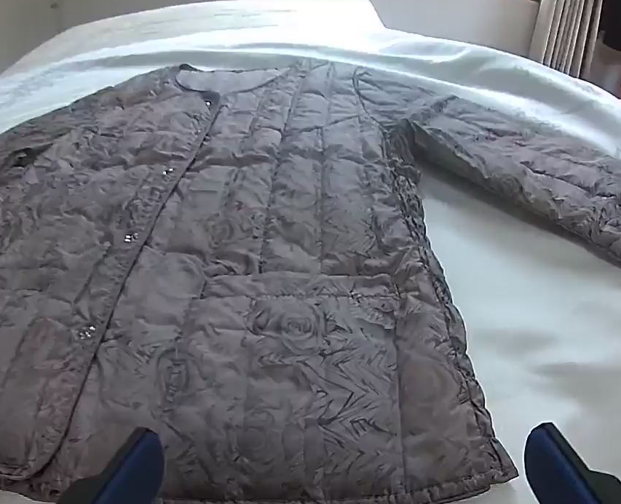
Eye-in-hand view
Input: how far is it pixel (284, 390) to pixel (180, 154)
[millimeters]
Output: Around 274 millimeters, point to point.
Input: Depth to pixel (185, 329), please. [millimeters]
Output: Maybe 239 millimeters.
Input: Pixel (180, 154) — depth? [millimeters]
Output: Its depth is about 403 millimeters.
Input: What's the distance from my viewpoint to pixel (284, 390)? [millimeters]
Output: Maybe 210 millimeters.
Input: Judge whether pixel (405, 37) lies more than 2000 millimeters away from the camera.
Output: No
